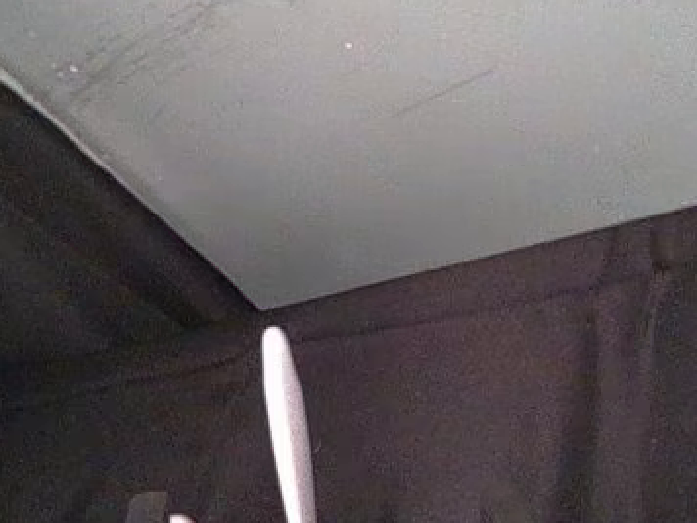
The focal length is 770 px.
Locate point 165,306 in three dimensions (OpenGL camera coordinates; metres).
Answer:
(-0.259, -0.063, -1.074)

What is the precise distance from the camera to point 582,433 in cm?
35.5

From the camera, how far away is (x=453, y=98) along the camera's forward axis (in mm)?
768

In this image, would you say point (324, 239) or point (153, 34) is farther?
point (324, 239)

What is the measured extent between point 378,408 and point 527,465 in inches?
4.06

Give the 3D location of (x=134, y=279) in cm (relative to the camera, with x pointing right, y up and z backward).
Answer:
(-29.6, -2.4, -104.4)

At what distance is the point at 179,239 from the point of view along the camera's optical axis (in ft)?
3.437

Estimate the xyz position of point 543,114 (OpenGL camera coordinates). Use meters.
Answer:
(0.185, 0.142, -0.755)

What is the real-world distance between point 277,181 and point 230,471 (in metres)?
0.501

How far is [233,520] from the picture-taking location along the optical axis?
0.462m

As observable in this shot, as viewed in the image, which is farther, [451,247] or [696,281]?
[451,247]

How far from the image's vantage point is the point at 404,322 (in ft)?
1.554

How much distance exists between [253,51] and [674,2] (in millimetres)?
392

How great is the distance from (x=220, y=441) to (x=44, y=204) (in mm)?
578

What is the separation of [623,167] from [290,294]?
0.505 meters

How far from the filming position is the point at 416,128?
0.809 metres

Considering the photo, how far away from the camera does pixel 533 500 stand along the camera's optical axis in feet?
1.148

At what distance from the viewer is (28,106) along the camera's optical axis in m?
0.923

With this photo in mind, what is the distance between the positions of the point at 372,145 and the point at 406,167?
4.5cm

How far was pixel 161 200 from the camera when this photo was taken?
1.029 m

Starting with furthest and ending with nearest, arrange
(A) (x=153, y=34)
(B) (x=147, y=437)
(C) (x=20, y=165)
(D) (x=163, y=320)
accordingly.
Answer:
(D) (x=163, y=320)
(C) (x=20, y=165)
(A) (x=153, y=34)
(B) (x=147, y=437)

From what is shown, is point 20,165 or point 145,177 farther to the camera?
point 145,177

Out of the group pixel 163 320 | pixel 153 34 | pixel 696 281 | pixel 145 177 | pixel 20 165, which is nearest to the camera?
pixel 696 281
